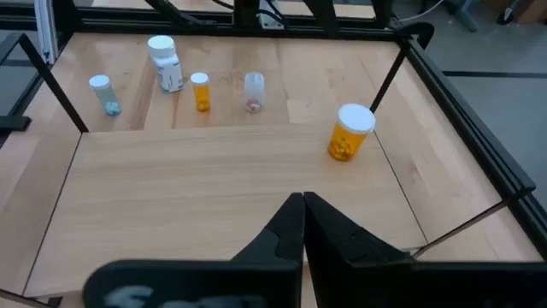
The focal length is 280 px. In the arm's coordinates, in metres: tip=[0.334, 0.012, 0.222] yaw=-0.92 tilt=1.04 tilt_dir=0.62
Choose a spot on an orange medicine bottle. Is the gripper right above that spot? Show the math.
Orange medicine bottle: pixel (355, 124)
Where the gripper would land: below the picture
Offset right in the picture ≈ 0.091 m
Offset up in the picture ≈ 0.177 m
Picture right, in the arm's axes = (cos(yaw), sin(yaw)) = (cos(-0.92), sin(-0.92)) = (0.606, -0.796)
Picture up, in the arm's axes = (-sin(yaw), cos(yaw)) = (0.796, 0.606)
Move = offset right · picture right + offset up · picture up = 0.091 · (0.606, -0.796) + 0.177 · (0.796, 0.606) = (0.196, 0.035) m
Target = tip + move = (0.334, 0.012) + (0.196, 0.035) = (0.530, 0.047) m
Distance to move = √(0.196² + 0.035²) = 0.199 m
Lined up (within 0.02 m)? 0.199 ≥ 0.02, so no
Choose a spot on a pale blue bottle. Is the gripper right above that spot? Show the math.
Pale blue bottle: pixel (99, 81)
Where the gripper would land: below the picture
Offset right in the picture ≈ -0.258 m
Offset up in the picture ≈ 0.280 m
Picture right, in the arm's axes = (cos(yaw), sin(yaw)) = (cos(-0.92), sin(-0.92)) = (0.606, -0.796)
Picture up, in the arm's axes = (-sin(yaw), cos(yaw)) = (0.796, 0.606)
Move = offset right · picture right + offset up · picture up = -0.258 · (0.606, -0.796) + 0.280 · (0.796, 0.606) = (0.067, 0.375) m
Target = tip + move = (0.334, 0.012) + (0.067, 0.375) = (0.401, 0.387) m
Distance to move = √(0.067² + 0.375²) = 0.381 m
Lined up (within 0.02 m)? 0.381 ≥ 0.02, so no
